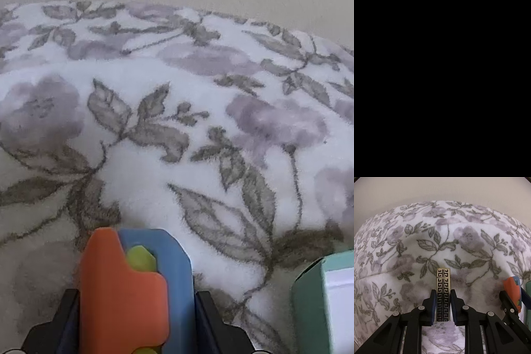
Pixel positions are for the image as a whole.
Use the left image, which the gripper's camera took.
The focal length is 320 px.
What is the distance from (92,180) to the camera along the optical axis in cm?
16.3

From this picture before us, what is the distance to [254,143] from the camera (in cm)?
18.6

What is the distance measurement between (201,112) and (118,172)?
67 millimetres

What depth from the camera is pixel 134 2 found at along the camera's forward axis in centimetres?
30.1

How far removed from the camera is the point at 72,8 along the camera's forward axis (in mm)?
293

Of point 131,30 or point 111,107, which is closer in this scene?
point 111,107

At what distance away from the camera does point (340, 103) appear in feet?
0.73

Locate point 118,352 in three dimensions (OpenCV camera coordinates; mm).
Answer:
(-17, 55, 88)

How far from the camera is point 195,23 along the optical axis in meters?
0.28

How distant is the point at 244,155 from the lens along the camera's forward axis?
0.590 feet

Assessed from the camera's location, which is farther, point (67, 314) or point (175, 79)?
point (175, 79)

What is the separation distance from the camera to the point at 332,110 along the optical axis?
0.21m

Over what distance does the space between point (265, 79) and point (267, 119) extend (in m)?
0.05

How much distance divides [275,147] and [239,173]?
34 mm

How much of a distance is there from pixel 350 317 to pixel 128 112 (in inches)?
6.62

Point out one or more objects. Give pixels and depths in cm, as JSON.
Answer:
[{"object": "floral blanket", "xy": [180, 140], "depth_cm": 18.2}, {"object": "orange-and-blue block", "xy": [136, 326], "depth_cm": 9.4}, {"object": "teal box", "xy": [310, 290], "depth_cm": 11.5}]

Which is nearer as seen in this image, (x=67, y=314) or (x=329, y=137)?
(x=67, y=314)

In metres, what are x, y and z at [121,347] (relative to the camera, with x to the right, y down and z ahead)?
(-0.016, 0.053, 0.089)
